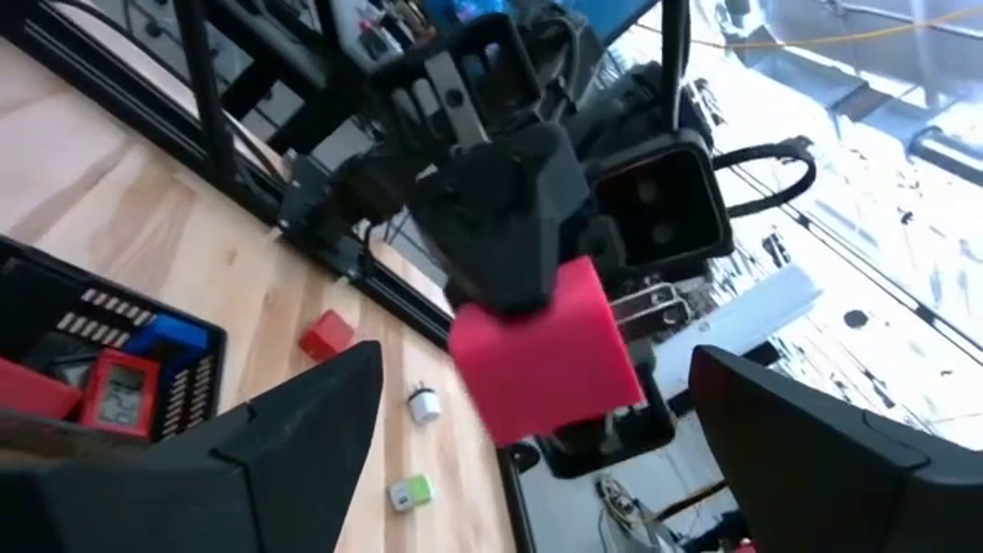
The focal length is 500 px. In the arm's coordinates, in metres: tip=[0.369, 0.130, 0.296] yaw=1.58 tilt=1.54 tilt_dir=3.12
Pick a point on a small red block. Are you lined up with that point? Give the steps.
Small red block: pixel (36, 394)
Spot straight below the gripper: (539, 364)
Error right in the picture ≈ -0.095 m
Error up in the picture ≈ 0.141 m (measured parallel to the ground, though from here the point appears below the landing spot)
Picture right, in the arm's axes = (cos(yaw), sin(yaw)) = (cos(1.58), sin(1.58)) = (-0.009, 1.000)
Picture up, in the arm's axes = (-sin(yaw), cos(yaw)) = (-1.000, -0.009)
Move = error right * picture right + error up * picture up = -0.095 * (-0.009, 1.000) + 0.141 * (-1.000, -0.009) = (-0.140, -0.096) m
Target = tip + move = (0.369, 0.130) + (-0.140, -0.096) = (0.229, 0.034) m
Length of the move = sqrt((-0.140)^2 + (-0.096)^2) = 0.170 m
Lined up (within 0.02 m)? 0.170 >= 0.02, so no
